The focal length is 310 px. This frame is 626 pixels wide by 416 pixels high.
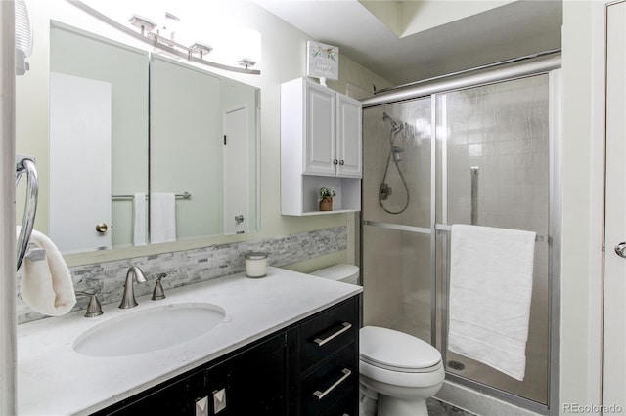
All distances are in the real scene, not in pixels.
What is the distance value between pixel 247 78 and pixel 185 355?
1.33 meters

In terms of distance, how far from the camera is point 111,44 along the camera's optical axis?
1120 millimetres

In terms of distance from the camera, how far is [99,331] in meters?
0.99

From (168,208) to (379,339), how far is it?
1.28 m

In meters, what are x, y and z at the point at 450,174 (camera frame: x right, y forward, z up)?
(0.86, 1.97, 0.21)

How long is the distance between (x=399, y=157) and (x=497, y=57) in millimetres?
1115

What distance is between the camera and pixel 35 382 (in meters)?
0.68

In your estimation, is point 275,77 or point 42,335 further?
point 275,77

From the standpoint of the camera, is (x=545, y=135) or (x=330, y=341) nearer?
(x=330, y=341)

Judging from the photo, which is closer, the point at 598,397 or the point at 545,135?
the point at 598,397

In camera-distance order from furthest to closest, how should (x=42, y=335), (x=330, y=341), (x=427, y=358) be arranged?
(x=427, y=358)
(x=330, y=341)
(x=42, y=335)

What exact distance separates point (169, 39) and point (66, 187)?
73cm

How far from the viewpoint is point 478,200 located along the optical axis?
189cm

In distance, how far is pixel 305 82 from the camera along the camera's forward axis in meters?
1.72

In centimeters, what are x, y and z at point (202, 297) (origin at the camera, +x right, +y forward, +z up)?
(-44, 125, -36)

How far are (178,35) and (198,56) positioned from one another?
105 mm

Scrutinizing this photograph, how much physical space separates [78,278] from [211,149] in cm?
71

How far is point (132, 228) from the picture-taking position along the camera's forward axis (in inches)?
46.8

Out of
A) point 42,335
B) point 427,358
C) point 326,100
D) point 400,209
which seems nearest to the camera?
point 42,335

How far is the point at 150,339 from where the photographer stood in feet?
3.57

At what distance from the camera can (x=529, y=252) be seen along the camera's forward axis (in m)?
1.64

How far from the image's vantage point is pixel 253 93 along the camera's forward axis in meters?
1.63

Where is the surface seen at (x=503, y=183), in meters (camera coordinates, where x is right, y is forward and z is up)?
(1.11, 1.82, 0.15)
